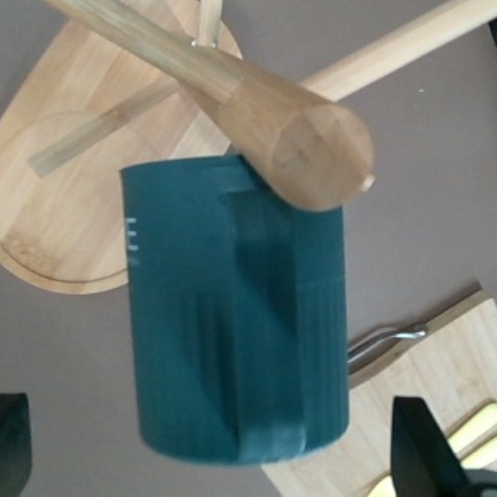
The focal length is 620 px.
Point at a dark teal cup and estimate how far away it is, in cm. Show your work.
Position in the image: (235, 271)
Opposite edges: (229, 155), (248, 462)
Span in pixels = sqrt((248 - 229)**2 + (462 - 155)**2) = 308 px
Real span ~ 9.2 cm
Depth = focal length * real span / span in pixels = 620 * 9.2 / 308 = 18.5 cm
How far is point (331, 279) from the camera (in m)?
0.19
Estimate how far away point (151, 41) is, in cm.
15.3
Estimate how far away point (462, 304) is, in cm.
51.6
